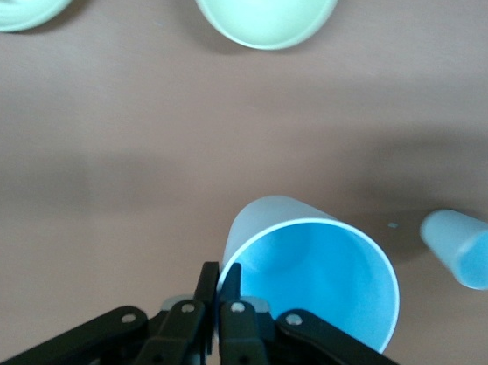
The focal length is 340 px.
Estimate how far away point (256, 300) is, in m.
0.13
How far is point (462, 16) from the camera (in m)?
0.38
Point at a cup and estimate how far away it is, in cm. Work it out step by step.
Position in the image: (487, 265)
Edges: (455, 277), (480, 221)
Apparent span = √((480 - 455)² + (277 - 221)²) = 61 px
Actual span ≈ 7.2 cm
Distance from the camera = focal length × actual span / apparent span = 340 × 7.2 / 61 = 40.1 cm
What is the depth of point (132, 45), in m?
0.36
